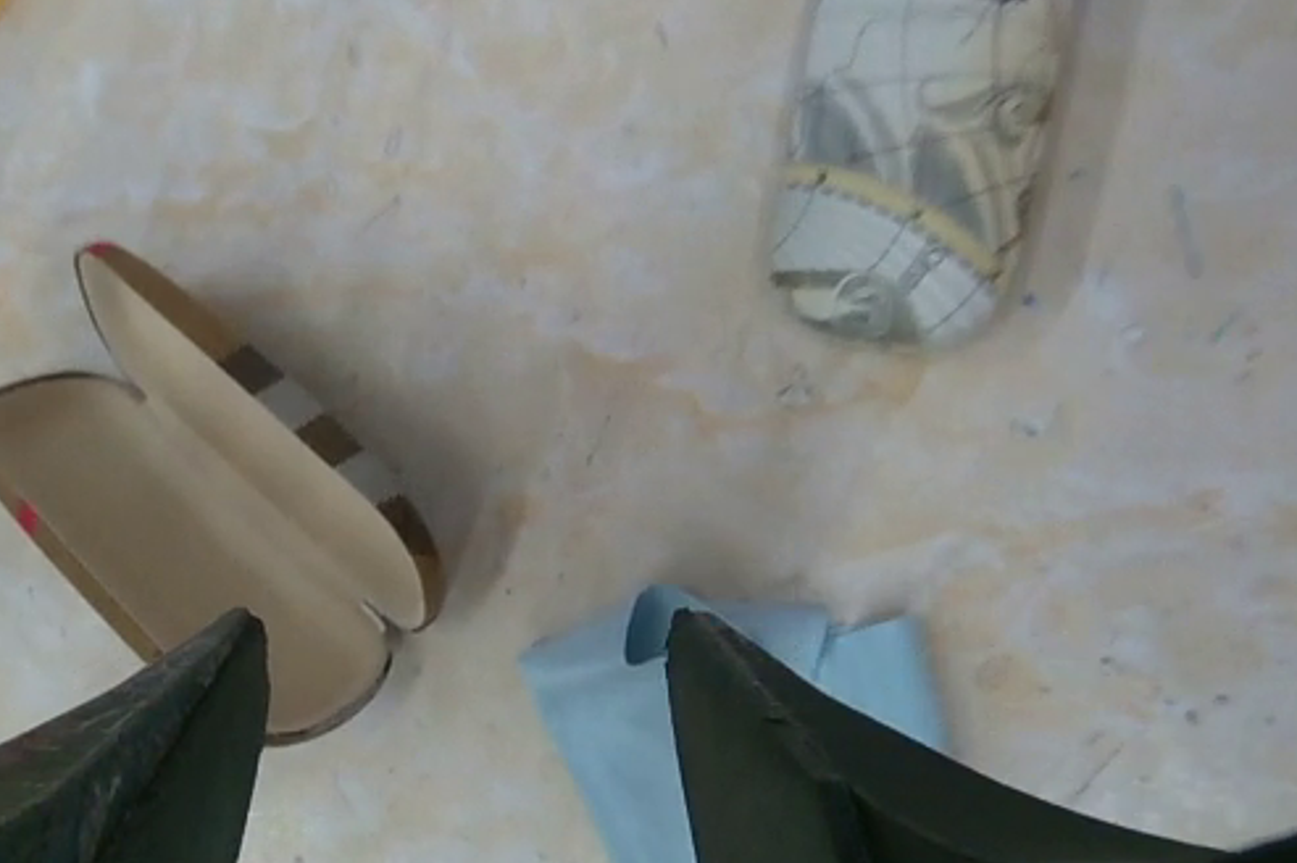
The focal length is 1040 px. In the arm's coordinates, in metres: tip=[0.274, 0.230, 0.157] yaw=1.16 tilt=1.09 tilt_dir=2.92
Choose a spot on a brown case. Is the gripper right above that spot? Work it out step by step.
Brown case: pixel (193, 490)
Spot straight below the gripper: (641, 650)
Gap right in the image ≈ -0.156 m
Gap up in the image ≈ 0.055 m
Image right, in the arm's axes = (cos(yaw), sin(yaw)) = (cos(1.16), sin(1.16)) = (0.399, 0.917)
Image up, in the arm's axes = (-sin(yaw), cos(yaw)) = (-0.917, 0.399)
Move = gap right × image right + gap up × image up = -0.156 × (0.399, 0.917) + 0.055 × (-0.917, 0.399) = (-0.113, -0.121) m
New position = tip + move = (0.274, 0.230) + (-0.113, -0.121) = (0.161, 0.109) m
Length of the move = √((-0.113)² + (-0.121)²) = 0.166 m
Lined up (within 0.02 m)? 0.166 ≥ 0.02, so no
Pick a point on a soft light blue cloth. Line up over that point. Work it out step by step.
Soft light blue cloth: pixel (595, 677)
Spot straight below the gripper: (641, 650)
Gap right in the image ≈ -0.012 m
Gap up in the image ≈ -0.007 m
Image right, in the arm's axes = (cos(yaw), sin(yaw)) = (cos(1.16), sin(1.16)) = (0.399, 0.917)
Image up, in the arm's axes = (-sin(yaw), cos(yaw)) = (-0.917, 0.399)
Move = gap right × image right + gap up × image up = -0.012 × (0.399, 0.917) + (-0.007) × (-0.917, 0.399) = (0.002, -0.014) m
New position = tip + move = (0.274, 0.230) + (0.002, -0.014) = (0.276, 0.216) m
Length of the move = √(0.002² + (-0.014)²) = 0.014 m
Lined up already (within 0.02 m)? 0.014 < 0.02, so yes
